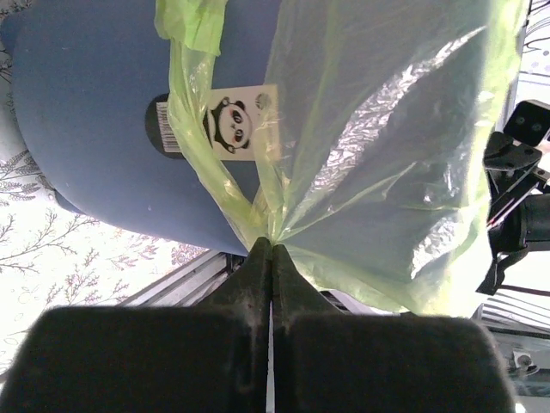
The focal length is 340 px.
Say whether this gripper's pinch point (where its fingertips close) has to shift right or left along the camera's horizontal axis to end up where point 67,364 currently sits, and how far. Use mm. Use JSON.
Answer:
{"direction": "left", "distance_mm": 18}

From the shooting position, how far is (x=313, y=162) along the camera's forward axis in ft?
0.43

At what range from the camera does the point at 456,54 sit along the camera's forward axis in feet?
0.36

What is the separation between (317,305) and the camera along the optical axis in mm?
81

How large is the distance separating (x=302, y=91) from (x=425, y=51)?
1.78 inches

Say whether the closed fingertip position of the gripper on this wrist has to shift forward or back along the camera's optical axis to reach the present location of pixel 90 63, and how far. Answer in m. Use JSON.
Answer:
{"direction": "forward", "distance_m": 0.021}

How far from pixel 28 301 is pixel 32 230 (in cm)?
5.5

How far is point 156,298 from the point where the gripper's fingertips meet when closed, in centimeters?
26.8

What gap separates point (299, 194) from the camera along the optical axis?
0.13 meters

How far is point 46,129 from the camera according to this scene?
0.20m

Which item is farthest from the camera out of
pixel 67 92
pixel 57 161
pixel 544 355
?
pixel 544 355

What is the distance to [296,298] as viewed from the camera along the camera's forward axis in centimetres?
8.4

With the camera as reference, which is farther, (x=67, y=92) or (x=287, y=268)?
(x=67, y=92)

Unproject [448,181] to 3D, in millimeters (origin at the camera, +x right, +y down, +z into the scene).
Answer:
(64, -12, 123)

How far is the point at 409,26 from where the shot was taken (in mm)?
111

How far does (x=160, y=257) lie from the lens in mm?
367

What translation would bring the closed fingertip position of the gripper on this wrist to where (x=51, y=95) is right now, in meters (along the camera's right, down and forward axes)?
(-0.126, -0.082, 0.039)

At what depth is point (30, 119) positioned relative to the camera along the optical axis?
0.668 ft

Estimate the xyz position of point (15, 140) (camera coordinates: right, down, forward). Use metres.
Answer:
(-0.173, -0.048, 0.220)

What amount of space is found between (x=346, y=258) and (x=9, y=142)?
230 millimetres

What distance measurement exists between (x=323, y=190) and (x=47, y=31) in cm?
17.4

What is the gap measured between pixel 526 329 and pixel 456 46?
0.93 metres

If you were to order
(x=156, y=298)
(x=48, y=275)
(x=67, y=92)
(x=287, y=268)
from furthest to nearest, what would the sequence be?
(x=156, y=298) → (x=48, y=275) → (x=67, y=92) → (x=287, y=268)

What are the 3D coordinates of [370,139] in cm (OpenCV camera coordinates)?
(3.7, -2.8, 12.7)

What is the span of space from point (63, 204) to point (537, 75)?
868mm

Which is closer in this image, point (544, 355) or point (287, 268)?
point (287, 268)

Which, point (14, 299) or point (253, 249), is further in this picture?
point (14, 299)
